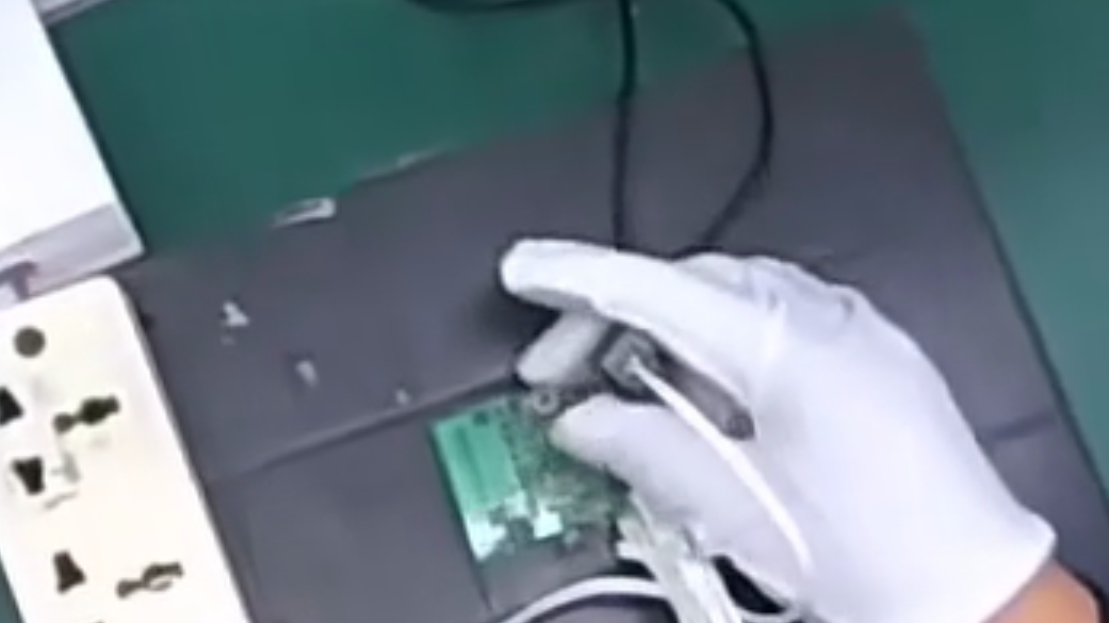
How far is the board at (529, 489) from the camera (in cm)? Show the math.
Edge pixels: (507, 393), (561, 552)
Real size: about 4.5 cm
Apparent size = sqrt((561 - 507)^2 + (552 - 393)^2) = 168 px
Focal length: about 2010 px
Depth = focal length * real size / apparent size = 2010 * 4.5 / 168 = 53.8 cm
